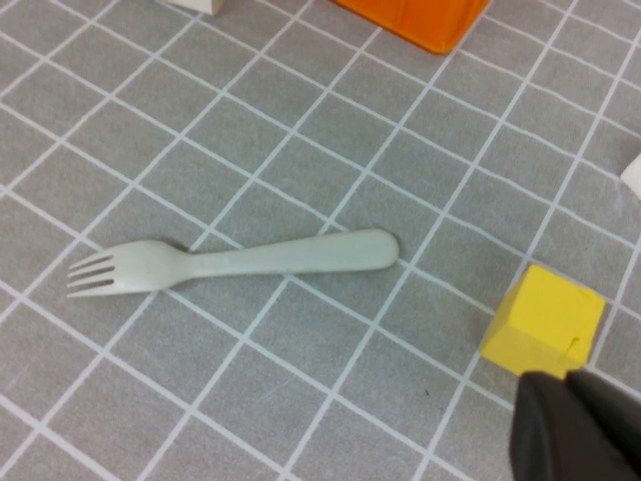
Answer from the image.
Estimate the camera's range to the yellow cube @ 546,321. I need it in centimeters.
Roughly 25.6 cm.

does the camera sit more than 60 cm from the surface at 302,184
No.

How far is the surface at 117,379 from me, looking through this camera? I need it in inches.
Roughly 10.3 in.

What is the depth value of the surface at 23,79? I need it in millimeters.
Roughly 336 mm.

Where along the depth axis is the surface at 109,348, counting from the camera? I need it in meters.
Roughly 0.269 m.

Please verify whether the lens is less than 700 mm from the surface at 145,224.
Yes.

